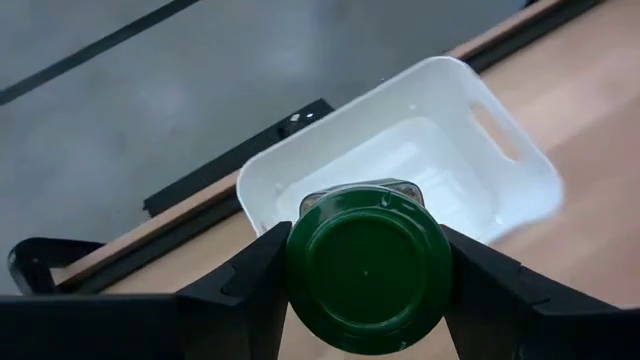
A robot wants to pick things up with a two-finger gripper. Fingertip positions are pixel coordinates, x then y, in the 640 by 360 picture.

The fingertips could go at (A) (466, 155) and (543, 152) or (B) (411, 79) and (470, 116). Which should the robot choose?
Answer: A

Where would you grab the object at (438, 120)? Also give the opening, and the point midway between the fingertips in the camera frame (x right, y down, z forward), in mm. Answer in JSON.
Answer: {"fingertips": [[350, 87], [403, 128]], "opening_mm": 56, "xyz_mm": [44, -62, 264]}

